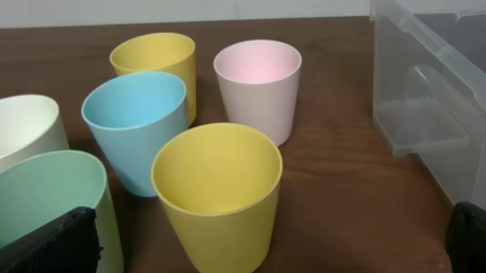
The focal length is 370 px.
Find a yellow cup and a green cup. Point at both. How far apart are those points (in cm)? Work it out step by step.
Yellow cup: pixel (219, 163), depth ≈ 25.2 cm
Green cup: pixel (55, 183), depth ≈ 23.3 cm
Difference in the image plane ≈ 10.3 cm
Depth difference = 25.2 - 23.3 = 1.9 cm
Straight-line distance = √(difference in the image plane² + depth difference²) = √(10.3² + 1.9²) = 10.5 cm
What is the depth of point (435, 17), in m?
0.338
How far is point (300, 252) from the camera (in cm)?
25.8
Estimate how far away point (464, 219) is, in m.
0.083
